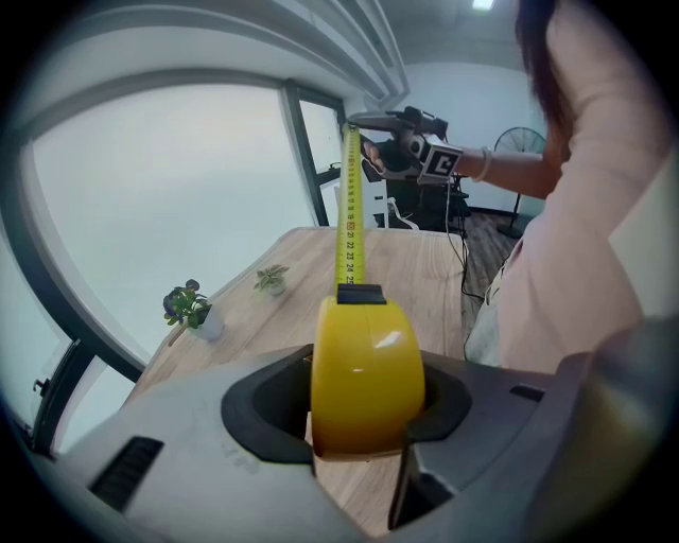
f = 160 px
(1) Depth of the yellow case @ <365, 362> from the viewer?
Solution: 2.5 in
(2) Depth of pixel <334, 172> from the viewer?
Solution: 60.4 in
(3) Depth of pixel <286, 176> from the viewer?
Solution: 42.5 in
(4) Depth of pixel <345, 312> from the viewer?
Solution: 3.2 in
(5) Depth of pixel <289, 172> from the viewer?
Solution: 42.8 in
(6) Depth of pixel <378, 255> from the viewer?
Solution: 18.9 in
